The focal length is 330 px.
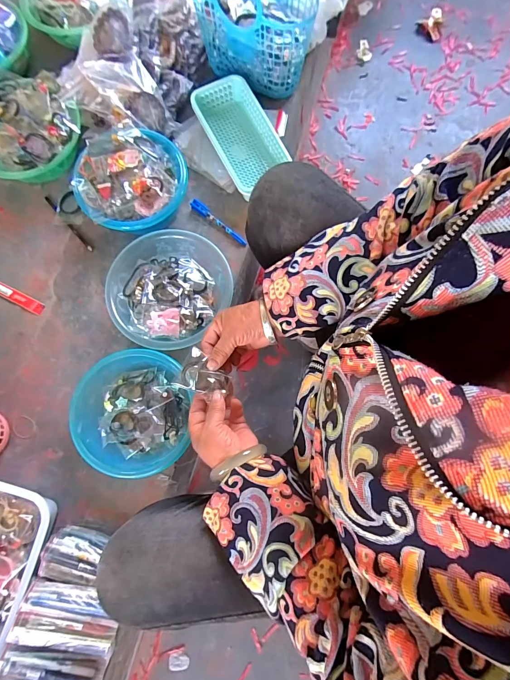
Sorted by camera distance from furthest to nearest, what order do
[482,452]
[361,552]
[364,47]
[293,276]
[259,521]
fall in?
[364,47]
[293,276]
[259,521]
[361,552]
[482,452]

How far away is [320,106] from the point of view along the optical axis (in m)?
1.10

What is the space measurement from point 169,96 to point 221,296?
0.49 m

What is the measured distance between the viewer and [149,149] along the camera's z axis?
0.74m

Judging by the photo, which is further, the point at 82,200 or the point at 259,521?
the point at 82,200

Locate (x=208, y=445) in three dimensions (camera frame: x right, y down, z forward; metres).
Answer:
(-0.054, 0.130, 0.382)

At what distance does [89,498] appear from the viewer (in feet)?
2.03

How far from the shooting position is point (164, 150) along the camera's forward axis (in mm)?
751

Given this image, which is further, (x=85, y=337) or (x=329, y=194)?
(x=85, y=337)

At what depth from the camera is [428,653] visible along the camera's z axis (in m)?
0.15

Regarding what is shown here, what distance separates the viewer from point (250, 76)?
838mm

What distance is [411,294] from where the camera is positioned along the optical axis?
0.554 feet

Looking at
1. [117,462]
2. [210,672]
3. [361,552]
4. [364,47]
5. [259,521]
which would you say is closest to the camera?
[361,552]

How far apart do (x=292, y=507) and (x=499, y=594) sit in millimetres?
211

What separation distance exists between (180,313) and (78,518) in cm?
44.0

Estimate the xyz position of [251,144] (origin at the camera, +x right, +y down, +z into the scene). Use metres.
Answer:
(-0.003, -0.446, 0.821)

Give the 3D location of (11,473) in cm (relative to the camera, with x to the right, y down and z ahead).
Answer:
(-47.1, 26.5, 63.5)

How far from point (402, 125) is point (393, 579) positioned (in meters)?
1.23

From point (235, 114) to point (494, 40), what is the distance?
0.99 m

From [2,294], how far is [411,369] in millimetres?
866

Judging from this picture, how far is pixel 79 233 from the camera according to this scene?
2.558 feet

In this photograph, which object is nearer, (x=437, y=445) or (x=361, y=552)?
(x=437, y=445)

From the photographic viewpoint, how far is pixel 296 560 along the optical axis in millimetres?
279
